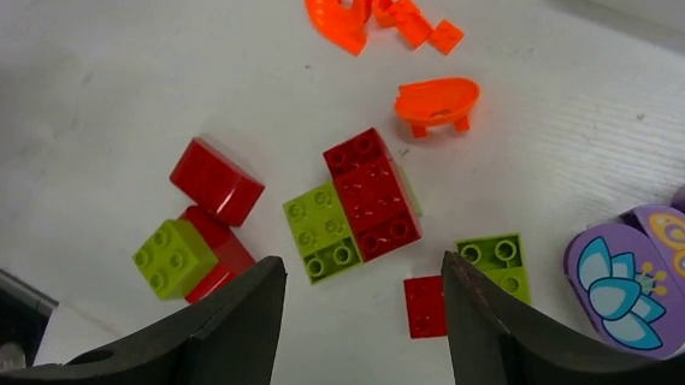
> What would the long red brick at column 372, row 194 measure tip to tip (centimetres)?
6.3
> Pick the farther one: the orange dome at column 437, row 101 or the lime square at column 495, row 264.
orange dome
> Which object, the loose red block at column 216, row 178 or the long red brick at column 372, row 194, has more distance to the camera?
loose red block
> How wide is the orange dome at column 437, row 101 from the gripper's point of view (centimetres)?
4.5
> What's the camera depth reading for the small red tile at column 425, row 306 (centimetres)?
24.7
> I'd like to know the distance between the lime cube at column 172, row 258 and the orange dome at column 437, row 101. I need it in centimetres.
16.6
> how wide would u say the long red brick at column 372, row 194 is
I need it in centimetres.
3.1
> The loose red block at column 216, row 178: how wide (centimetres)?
3.5
